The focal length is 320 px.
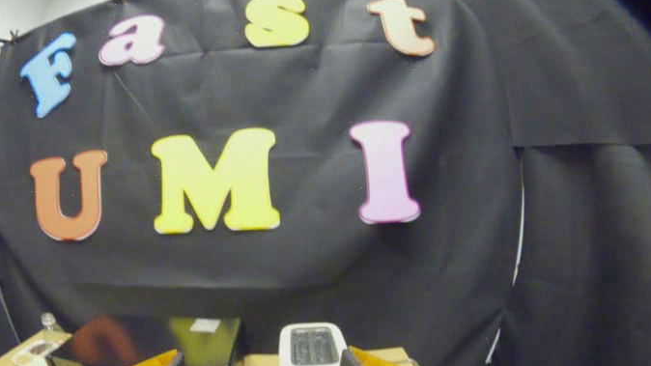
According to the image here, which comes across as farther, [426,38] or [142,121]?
[426,38]

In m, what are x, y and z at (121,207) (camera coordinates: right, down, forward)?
(-0.563, 0.058, 0.723)

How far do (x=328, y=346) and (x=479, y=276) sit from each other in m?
0.540

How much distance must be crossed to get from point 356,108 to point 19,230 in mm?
1105

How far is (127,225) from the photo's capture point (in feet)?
2.362

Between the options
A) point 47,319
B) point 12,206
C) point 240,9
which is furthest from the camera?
point 240,9

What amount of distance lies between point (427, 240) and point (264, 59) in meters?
0.724

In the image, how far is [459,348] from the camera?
756mm

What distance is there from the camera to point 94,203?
0.713 m

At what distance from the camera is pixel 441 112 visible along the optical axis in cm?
83.8

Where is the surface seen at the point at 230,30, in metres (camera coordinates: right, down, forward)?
(-0.256, -0.565, 0.838)

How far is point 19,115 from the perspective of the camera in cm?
62.6

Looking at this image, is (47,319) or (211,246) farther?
(211,246)

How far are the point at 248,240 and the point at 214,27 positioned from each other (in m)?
0.768

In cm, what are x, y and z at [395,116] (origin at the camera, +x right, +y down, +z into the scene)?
(20.1, -21.3, 83.1)

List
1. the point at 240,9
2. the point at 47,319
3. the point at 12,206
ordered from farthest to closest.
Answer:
the point at 240,9 → the point at 12,206 → the point at 47,319

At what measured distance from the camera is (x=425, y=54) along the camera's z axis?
2.911ft

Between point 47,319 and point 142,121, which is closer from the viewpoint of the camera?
point 47,319

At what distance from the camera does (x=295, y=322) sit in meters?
0.728

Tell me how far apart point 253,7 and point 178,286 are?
1.021 m

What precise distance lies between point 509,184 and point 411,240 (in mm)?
386

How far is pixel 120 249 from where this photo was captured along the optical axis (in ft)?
2.317

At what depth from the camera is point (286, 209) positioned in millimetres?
778
